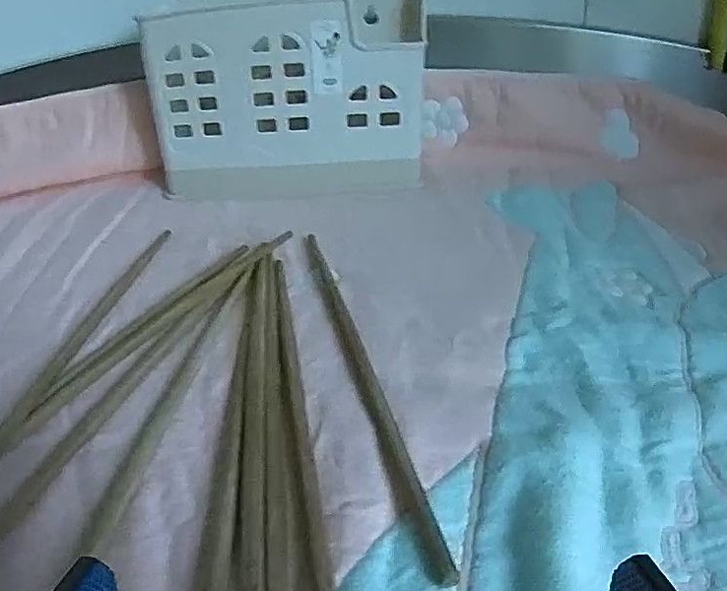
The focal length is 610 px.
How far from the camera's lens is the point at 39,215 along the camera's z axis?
43.6 centimetres

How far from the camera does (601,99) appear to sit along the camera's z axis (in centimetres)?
45.1

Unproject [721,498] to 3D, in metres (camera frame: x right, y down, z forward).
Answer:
(0.139, 0.073, 0.195)

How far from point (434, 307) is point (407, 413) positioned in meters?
0.079

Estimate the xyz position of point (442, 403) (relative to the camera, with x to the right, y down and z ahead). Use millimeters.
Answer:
(33, 44, 245)

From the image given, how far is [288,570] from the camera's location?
17.9cm

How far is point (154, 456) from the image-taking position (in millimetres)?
224

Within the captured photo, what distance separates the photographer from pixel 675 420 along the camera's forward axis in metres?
0.228

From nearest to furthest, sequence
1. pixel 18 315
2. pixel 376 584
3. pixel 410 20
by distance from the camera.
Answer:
pixel 376 584 → pixel 18 315 → pixel 410 20

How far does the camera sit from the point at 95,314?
0.305 meters

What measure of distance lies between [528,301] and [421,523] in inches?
5.97

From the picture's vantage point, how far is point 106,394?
25.5 cm

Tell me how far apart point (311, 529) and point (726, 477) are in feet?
0.537

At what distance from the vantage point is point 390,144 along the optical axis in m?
0.416

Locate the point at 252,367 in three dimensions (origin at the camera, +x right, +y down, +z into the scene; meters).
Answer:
(-0.048, 0.031, 0.257)

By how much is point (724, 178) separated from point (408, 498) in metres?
0.399

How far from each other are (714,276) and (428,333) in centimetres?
19.5

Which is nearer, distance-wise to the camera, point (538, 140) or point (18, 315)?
point (18, 315)

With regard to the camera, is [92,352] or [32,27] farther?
[32,27]

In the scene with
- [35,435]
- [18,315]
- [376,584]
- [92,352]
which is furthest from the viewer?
[18,315]

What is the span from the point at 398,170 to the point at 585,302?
177 millimetres

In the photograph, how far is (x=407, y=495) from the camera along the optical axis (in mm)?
205

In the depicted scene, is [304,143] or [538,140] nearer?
[304,143]
